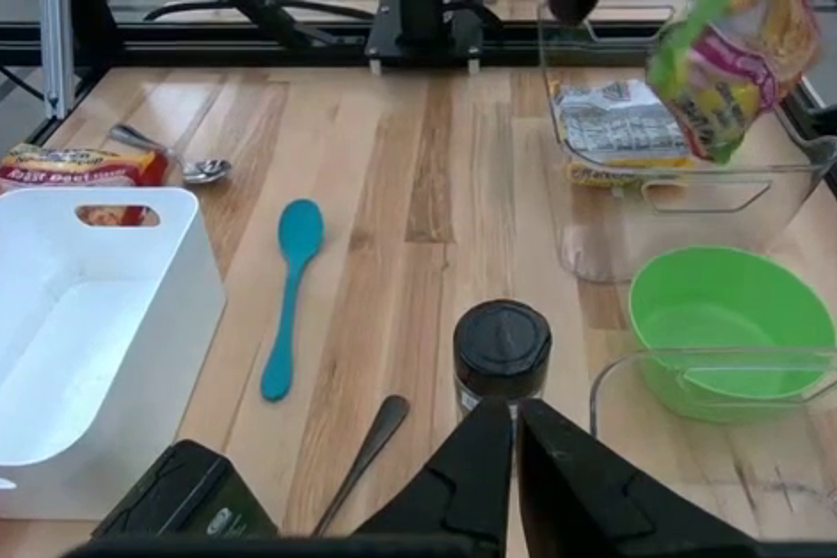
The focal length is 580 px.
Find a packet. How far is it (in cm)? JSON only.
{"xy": [738, 52], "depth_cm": 34.5}
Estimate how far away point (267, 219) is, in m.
0.477
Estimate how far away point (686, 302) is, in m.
0.397
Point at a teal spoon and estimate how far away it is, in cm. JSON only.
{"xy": [301, 223], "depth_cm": 45.5}
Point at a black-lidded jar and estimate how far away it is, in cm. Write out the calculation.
Location: (502, 334)
Endpoints: (454, 359), (548, 359)
Size in pixels = 548 − 454 = 94 px
Actual size ≈ 4.1 cm
Distance from the camera = focal length × actual size / size in pixels = 580 × 4.1 / 94 = 25.3 cm
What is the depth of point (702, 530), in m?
0.059
